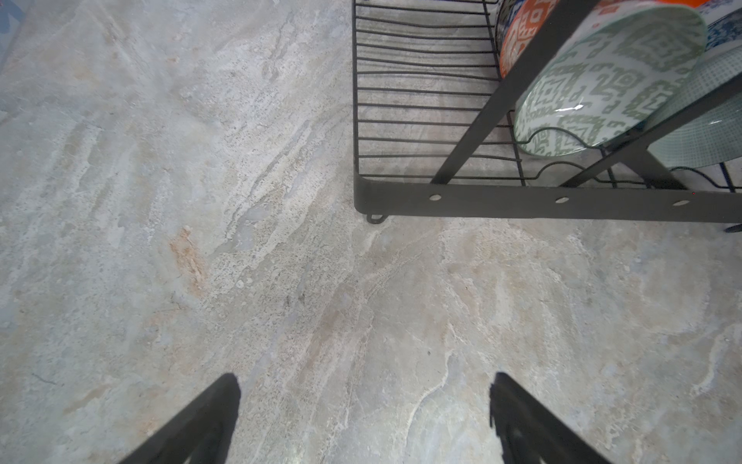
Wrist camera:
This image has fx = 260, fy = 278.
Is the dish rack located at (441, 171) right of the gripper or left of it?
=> I'd say right.
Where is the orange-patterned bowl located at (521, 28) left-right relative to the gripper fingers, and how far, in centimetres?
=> My estimate is 13.5 centimetres right.
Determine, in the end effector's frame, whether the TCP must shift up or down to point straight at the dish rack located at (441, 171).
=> Shift up.
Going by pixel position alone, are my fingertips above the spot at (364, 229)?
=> No.
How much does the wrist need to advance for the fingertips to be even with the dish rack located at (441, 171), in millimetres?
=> 102 millimetres or so.
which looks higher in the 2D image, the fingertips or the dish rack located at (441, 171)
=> The dish rack located at (441, 171) is higher in the 2D image.
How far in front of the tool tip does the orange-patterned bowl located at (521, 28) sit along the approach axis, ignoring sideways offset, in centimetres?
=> About 21.3 centimetres.
